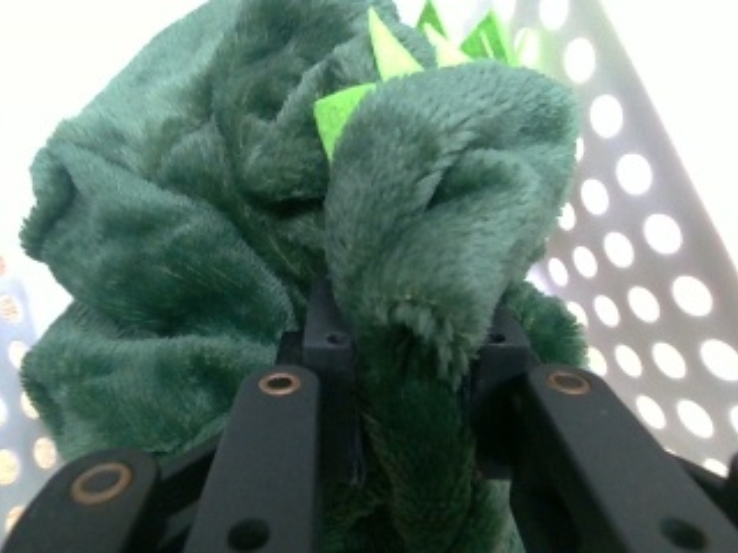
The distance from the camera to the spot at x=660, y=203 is 10.6 cm.
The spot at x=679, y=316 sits 11.2 cm from the camera.
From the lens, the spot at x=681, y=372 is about 11.7 cm away.
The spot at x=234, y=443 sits 6.0 cm from the camera.
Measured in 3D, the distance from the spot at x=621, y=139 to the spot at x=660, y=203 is 1.6 cm.
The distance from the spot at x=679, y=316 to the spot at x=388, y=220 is 7.4 cm.
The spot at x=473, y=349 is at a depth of 7.6 cm.
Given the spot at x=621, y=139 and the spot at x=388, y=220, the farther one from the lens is the spot at x=621, y=139.
